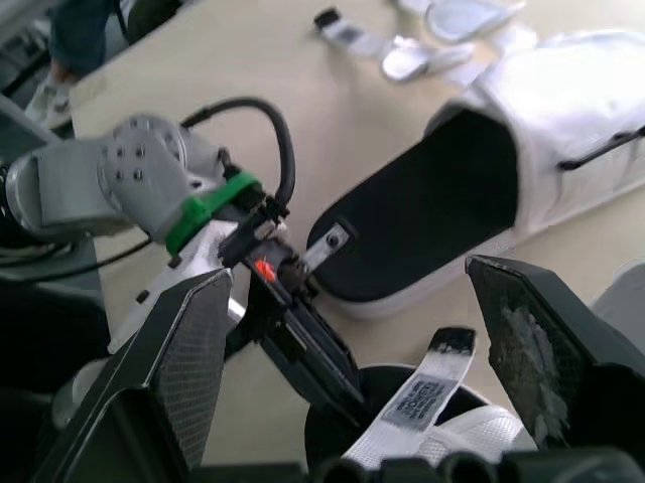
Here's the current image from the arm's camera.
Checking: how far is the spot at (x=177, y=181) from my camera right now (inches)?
Estimated at 8.2in.
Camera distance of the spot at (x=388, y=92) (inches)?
Maybe 12.8in.
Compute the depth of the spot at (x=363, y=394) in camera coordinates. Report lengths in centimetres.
Roughly 17.7cm from the viewpoint.
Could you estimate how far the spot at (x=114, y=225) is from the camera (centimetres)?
About 24.5cm from the camera.
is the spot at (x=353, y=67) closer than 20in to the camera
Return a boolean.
True
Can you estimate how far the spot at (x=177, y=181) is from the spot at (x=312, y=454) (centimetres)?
roughly 15.2cm
